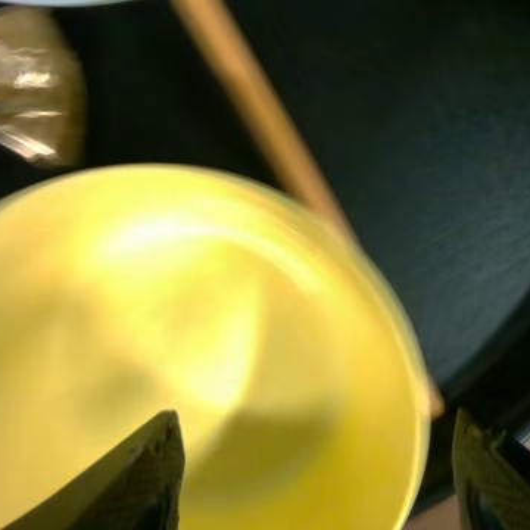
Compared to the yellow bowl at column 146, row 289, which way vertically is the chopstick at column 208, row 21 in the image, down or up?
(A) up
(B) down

A

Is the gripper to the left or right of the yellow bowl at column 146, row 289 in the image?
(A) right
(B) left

A

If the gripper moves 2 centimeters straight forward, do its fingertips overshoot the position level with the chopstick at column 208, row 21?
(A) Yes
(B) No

B

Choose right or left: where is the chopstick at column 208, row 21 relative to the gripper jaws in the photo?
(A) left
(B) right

A

